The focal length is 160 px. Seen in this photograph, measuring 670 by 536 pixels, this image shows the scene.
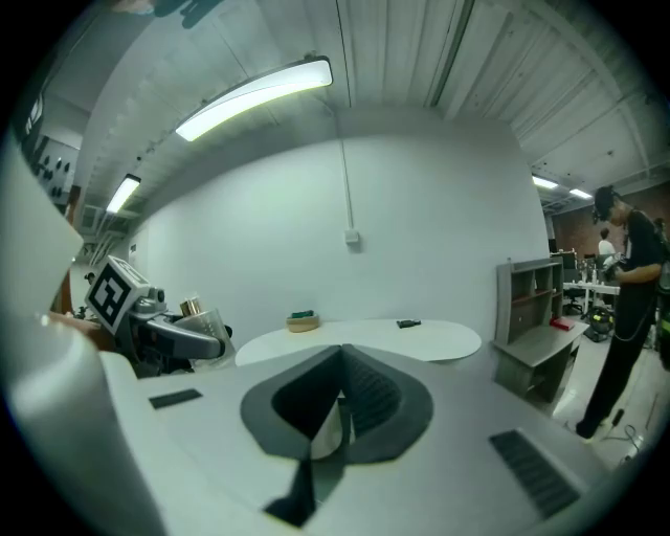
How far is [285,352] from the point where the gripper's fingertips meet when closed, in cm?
72.9

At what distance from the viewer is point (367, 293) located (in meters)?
1.068

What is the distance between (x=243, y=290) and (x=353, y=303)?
3.007 feet

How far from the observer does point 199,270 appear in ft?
4.289

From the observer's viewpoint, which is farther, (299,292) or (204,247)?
(204,247)

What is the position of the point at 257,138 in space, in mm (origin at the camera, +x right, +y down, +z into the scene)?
(-804, -1285, 1233)

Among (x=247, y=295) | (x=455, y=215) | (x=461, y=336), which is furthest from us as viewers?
(x=247, y=295)

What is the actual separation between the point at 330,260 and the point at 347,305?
33.8 centimetres

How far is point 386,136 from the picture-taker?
105.1 centimetres

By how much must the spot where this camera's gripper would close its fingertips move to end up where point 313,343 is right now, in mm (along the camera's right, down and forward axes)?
(-114, 348, 658)

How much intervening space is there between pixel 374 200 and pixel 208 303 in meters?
1.749

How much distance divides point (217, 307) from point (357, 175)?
1.684 m

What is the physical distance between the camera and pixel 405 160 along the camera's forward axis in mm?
1030

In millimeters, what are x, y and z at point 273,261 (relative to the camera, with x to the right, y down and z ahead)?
(-490, -41, 1174)

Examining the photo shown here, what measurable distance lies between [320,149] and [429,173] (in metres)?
0.888

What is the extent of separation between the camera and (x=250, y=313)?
3.954ft

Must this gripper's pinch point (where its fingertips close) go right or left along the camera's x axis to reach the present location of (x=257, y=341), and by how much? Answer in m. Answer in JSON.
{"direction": "left", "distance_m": 0.466}

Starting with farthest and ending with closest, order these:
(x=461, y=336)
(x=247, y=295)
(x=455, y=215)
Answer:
1. (x=247, y=295)
2. (x=455, y=215)
3. (x=461, y=336)

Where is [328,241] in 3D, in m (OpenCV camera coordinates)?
(-0.063, -0.179, 1.112)

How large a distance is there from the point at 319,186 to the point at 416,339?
3.861ft

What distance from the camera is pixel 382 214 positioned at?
3.467ft

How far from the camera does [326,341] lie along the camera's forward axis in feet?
2.575

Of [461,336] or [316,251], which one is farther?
[316,251]

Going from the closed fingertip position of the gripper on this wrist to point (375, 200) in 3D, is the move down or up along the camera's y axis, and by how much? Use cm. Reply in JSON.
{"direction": "up", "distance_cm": 52.5}

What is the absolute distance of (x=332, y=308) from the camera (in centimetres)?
110.3

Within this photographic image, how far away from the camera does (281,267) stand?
3.820ft
